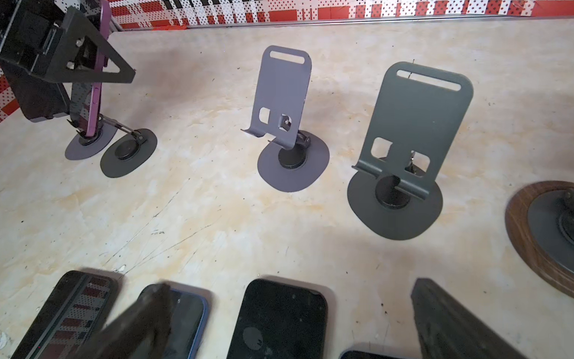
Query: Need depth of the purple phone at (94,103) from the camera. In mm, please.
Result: Around 288 mm.
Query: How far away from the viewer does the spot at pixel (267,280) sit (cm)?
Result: Roughly 22.3 cm from the viewpoint.
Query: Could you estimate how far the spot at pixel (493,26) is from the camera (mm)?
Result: 349 mm, roughly.
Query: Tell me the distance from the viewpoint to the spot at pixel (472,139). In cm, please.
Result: 26.0 cm from the camera.
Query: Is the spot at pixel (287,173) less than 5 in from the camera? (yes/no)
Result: No
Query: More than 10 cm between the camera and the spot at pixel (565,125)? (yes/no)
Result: Yes
